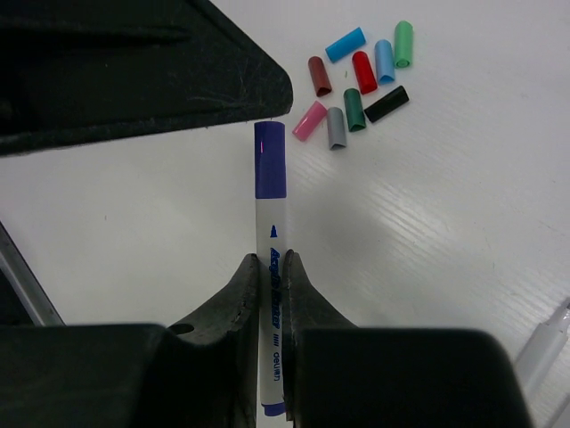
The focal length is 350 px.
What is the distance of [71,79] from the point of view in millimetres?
82

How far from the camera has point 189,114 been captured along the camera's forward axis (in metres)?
0.096

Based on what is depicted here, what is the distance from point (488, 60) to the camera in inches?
9.06

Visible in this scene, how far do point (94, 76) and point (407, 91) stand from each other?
21.8 cm

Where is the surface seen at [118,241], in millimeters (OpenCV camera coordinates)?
(-159, 23, 332)

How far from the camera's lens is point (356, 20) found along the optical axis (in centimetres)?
27.4

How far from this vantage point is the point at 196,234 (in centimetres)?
29.8

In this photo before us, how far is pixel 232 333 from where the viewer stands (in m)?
0.068

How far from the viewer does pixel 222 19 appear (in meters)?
0.095

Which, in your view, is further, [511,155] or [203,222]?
[203,222]

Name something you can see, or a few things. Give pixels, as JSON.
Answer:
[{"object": "pen", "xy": [271, 303]}]

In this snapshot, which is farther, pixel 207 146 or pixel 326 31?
pixel 207 146

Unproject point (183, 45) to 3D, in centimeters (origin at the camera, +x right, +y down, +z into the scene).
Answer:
(-2.7, -4.5, 9.2)

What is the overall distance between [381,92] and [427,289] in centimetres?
14.2

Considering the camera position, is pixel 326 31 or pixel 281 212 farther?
pixel 326 31

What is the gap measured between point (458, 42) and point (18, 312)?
1.554 ft

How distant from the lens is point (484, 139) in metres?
0.222

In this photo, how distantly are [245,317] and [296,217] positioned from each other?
0.184 m
